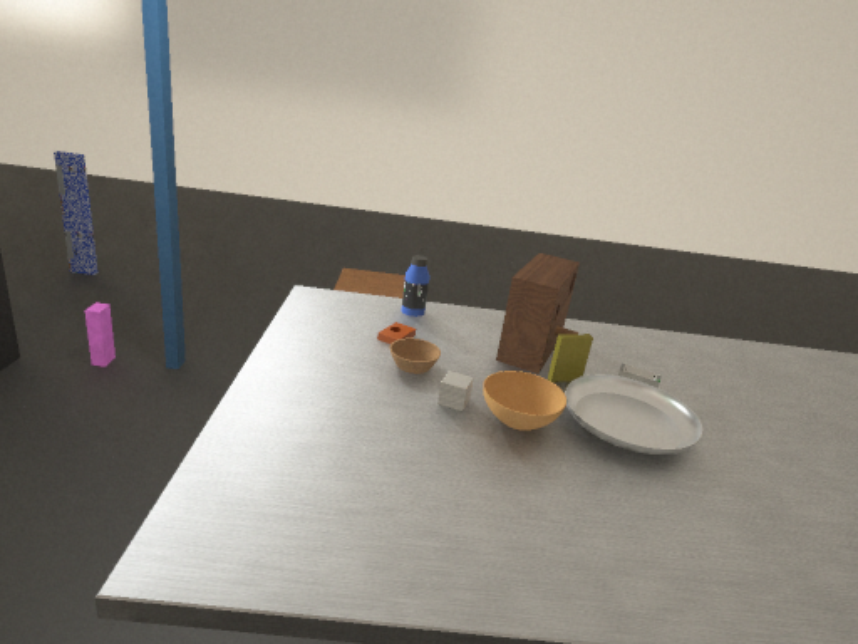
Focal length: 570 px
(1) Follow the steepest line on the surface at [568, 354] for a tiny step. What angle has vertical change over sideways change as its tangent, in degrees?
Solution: 90
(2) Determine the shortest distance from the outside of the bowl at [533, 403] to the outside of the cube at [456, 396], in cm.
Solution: 2
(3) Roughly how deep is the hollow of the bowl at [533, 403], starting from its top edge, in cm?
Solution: 4
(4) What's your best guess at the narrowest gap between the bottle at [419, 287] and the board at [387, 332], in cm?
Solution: 7
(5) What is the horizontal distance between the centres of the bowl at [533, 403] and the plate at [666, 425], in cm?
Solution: 17
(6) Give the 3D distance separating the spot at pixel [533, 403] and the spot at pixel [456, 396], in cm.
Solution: 12
